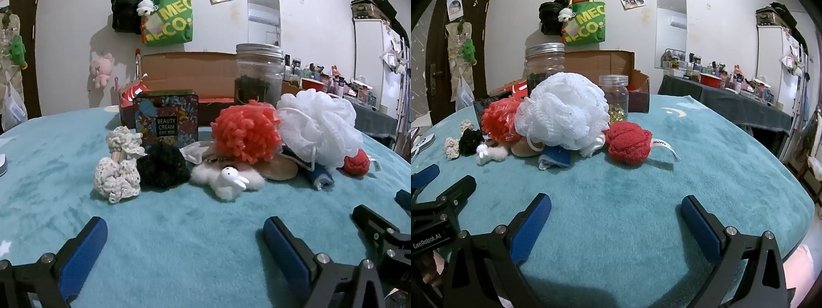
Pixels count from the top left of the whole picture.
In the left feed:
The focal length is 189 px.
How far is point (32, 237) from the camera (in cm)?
9.3
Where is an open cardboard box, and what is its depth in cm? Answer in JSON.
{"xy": [184, 74], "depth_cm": 47.9}
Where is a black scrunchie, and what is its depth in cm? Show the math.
Pixel: (163, 171)
Edges: (140, 175), (184, 157)
Span in pixels = √((184 - 140)² + (175 - 157)²) = 48 px
Physical span ≈ 3.7 cm
Depth = focal length × physical span / span in pixels = 189 × 3.7 / 48 = 14.6 cm
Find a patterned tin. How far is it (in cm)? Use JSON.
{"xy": [166, 119], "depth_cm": 19.1}
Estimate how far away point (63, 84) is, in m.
1.186
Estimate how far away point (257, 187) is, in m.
0.144
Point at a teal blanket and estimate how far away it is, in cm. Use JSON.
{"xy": [184, 258], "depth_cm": 9.3}
